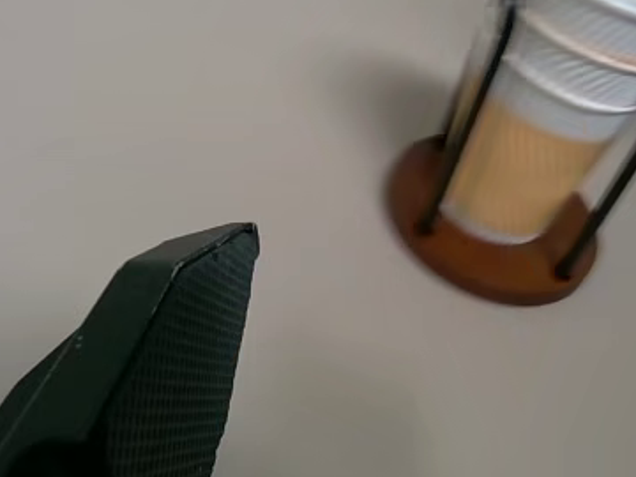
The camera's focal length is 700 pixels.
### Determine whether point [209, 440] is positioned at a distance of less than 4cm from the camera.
no

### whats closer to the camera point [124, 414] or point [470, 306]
point [124, 414]

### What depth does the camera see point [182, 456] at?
roughly 7.9cm

